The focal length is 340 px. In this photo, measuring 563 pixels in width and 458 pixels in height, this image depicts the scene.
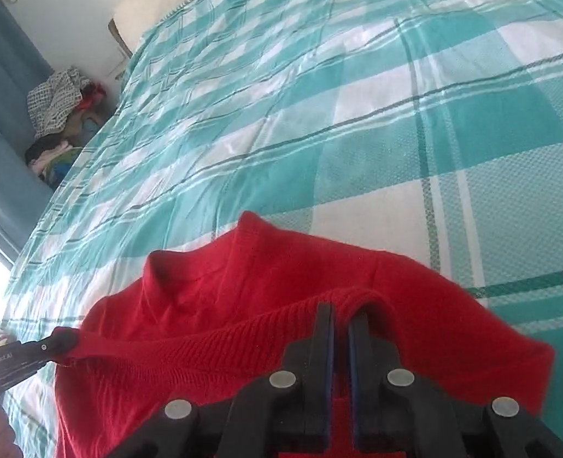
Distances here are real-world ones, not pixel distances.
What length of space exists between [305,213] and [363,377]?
0.17 m

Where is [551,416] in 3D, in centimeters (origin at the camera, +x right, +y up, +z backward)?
(10.6, -7.9, -8.8)

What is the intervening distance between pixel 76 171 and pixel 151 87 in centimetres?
43.0

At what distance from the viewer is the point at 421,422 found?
57mm

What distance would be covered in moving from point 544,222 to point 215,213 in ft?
0.83

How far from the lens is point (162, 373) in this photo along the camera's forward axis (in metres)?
0.19

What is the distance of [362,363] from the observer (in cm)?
8.3

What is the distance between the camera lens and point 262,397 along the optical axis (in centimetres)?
7.2

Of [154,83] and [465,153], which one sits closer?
[465,153]

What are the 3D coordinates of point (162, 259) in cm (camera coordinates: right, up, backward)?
(-11.2, -2.8, -30.1)

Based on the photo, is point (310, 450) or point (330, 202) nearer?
point (310, 450)

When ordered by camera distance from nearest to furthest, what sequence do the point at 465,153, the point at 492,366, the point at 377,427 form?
the point at 377,427, the point at 492,366, the point at 465,153

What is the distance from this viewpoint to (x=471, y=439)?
0.183 ft

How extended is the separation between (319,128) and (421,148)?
0.383 feet

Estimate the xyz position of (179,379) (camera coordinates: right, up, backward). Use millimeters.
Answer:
(-63, -86, -177)

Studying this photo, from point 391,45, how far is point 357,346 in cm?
35.7

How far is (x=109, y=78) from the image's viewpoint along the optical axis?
188.5 centimetres

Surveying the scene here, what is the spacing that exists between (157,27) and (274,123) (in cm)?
134.7

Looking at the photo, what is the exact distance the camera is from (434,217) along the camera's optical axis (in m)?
0.17

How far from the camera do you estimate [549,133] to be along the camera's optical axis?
148mm

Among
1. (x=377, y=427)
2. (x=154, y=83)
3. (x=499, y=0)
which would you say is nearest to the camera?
(x=377, y=427)

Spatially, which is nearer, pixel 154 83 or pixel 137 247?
pixel 137 247

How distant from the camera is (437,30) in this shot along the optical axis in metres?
0.29
